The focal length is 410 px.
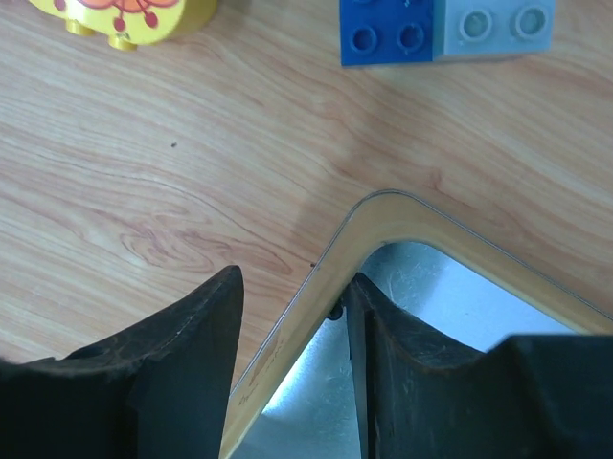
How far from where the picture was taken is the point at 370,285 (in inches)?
4.77

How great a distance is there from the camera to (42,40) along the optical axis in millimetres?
170

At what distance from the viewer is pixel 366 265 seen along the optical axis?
0.185 meters

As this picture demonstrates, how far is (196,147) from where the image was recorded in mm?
180

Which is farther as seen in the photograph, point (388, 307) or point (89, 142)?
point (89, 142)

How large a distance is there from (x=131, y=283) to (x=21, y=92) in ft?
0.321

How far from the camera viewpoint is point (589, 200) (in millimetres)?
173

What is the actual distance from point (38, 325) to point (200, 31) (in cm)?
17.1

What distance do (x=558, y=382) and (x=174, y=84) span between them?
6.89 inches

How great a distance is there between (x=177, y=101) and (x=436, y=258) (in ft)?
0.430

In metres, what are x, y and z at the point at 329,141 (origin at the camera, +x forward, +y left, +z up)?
(0.174, -0.010, 0.038)

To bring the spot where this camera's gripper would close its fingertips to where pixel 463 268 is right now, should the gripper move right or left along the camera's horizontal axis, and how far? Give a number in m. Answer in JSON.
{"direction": "right", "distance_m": 0.075}

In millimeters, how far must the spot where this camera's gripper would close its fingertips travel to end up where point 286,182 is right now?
50

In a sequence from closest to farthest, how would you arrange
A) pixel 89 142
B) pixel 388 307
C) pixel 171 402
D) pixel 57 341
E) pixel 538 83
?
1. pixel 171 402
2. pixel 388 307
3. pixel 538 83
4. pixel 89 142
5. pixel 57 341

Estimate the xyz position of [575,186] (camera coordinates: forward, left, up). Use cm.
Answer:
(17.2, -11.4, 1.8)

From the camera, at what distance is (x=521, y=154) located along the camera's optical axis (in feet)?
0.556

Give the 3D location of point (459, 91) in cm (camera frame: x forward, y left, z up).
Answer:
(16.4, -6.1, 5.6)

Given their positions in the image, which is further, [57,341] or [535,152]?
[57,341]

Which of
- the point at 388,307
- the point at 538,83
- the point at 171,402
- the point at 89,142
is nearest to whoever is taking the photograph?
the point at 171,402

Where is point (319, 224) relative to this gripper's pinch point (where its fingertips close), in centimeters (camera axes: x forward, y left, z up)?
(3.7, -1.1, 2.0)

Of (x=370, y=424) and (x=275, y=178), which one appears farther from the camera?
(x=275, y=178)

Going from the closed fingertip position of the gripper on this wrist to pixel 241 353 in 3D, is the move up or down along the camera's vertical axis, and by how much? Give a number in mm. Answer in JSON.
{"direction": "down", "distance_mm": 46}

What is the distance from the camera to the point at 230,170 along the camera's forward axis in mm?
181

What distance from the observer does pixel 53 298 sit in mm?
209

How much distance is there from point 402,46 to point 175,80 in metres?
0.093

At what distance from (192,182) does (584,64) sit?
0.548ft

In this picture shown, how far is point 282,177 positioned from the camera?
7.11 inches
